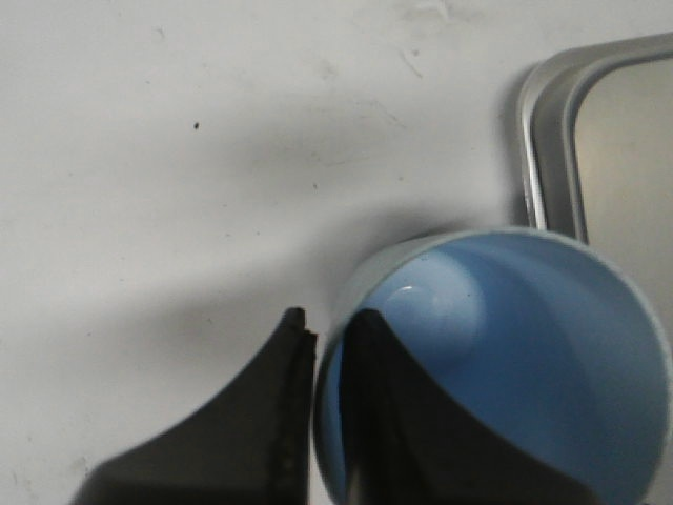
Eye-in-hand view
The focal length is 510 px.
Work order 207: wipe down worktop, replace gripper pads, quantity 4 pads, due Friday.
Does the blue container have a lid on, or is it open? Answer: It's open, with no lid
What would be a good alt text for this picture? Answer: Dark gripper fingers at the rim of a blue cup on a scuffed white surface, beside a metal-edged object.
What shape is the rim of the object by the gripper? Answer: Round
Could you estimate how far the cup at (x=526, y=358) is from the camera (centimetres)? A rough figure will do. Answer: Approximately 17 cm.
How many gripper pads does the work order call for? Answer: 4 pads
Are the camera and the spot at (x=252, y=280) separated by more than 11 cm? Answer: Yep.
